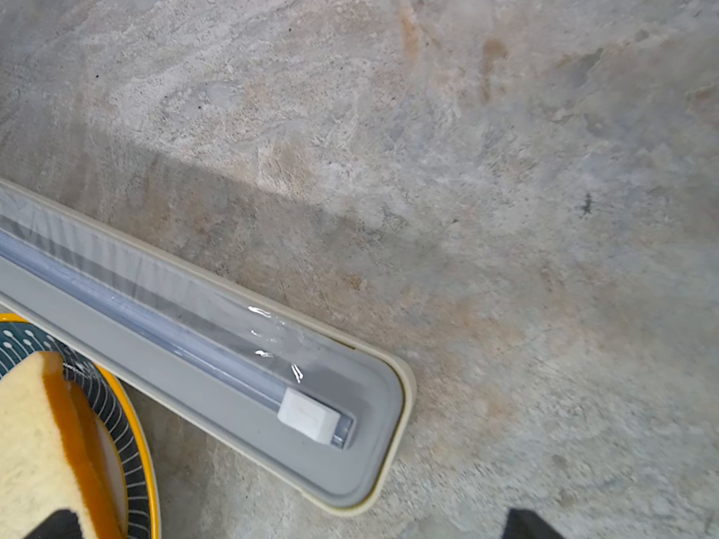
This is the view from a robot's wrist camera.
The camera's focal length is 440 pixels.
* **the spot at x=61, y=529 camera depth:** 7.5 cm.
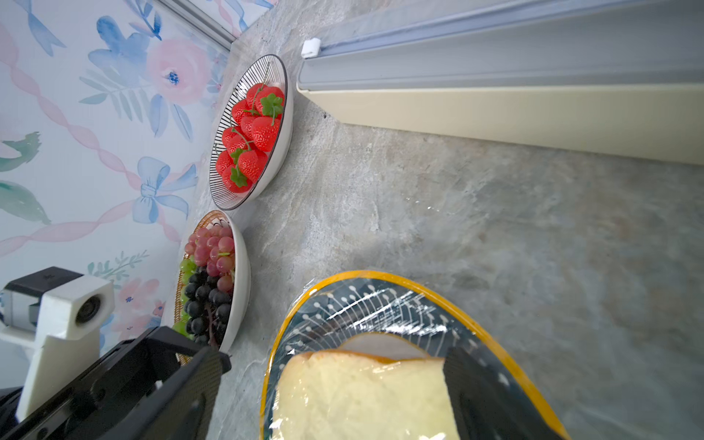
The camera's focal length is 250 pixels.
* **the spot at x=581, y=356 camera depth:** 11.5 cm.
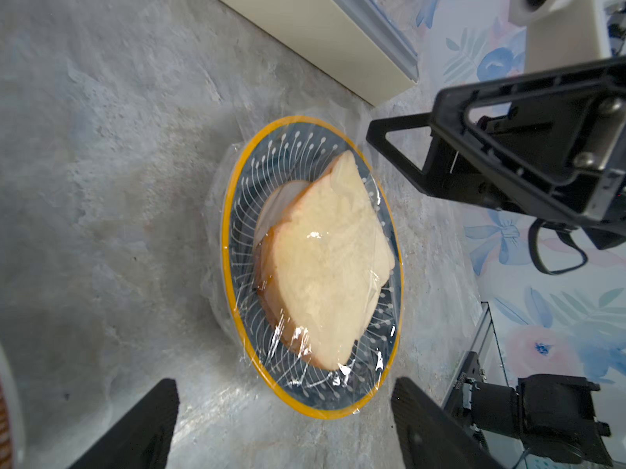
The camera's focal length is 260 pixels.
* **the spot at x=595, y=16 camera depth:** 15.3 cm.
